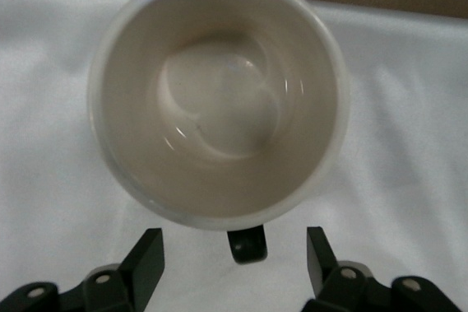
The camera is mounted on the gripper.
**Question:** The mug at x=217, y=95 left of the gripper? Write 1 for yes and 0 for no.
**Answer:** 1

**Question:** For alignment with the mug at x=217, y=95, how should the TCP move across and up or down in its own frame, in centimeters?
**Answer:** 1.3 centimetres to the left, 7.1 centimetres up

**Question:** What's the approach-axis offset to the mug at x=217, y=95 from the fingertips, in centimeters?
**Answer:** 4.1 centimetres

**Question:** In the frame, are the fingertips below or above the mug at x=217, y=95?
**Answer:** below

